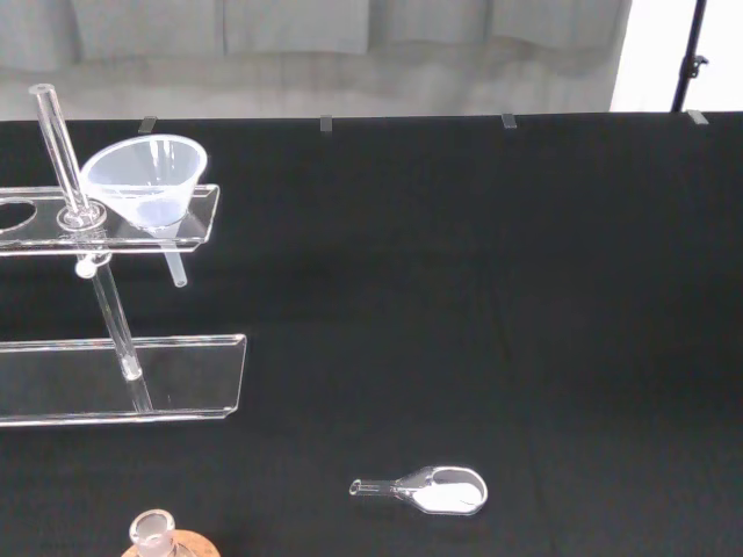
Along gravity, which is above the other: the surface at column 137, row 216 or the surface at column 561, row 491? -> The one that's higher is the surface at column 137, row 216.
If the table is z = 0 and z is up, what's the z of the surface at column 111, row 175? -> Measured up from the table, the surface at column 111, row 175 is at 8.3 in.
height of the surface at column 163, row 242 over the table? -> The surface at column 163, row 242 is 7.2 in above the table.
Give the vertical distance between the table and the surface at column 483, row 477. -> The surface at column 483, row 477 is 0.0 in above the table.
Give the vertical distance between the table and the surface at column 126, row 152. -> The surface at column 126, row 152 is 8.6 in above the table.
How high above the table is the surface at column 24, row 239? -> Relative to the table, the height of the surface at column 24, row 239 is 7.1 in.
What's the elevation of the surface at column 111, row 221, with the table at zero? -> Relative to the table, the height of the surface at column 111, row 221 is 7.2 in.
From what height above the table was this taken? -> The camera is 19.5 in above the table.
